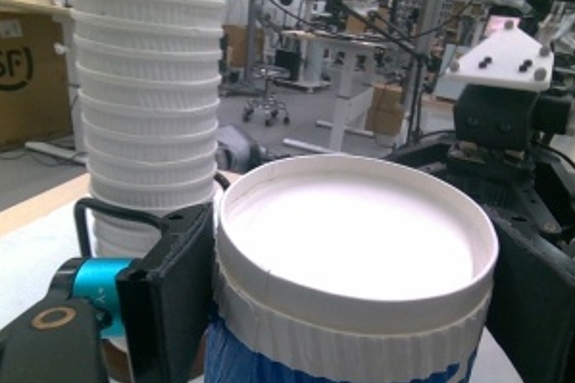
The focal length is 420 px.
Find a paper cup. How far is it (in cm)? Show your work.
Pixel: (356, 243)
Opposite edges: (218, 300), (480, 327)
Size in pixels = √((480 − 218)² + (327 − 300)²) = 263 px
Actual size ≈ 5.2 cm
Distance from the camera = focal length × actual size ÷ size in pixels = 420 × 5.2 ÷ 263 = 8.3 cm
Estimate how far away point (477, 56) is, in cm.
23.3
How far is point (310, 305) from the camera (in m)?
0.072
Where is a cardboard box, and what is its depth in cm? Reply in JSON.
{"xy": [4, 66], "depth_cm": 200.7}
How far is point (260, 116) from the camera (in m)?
3.492
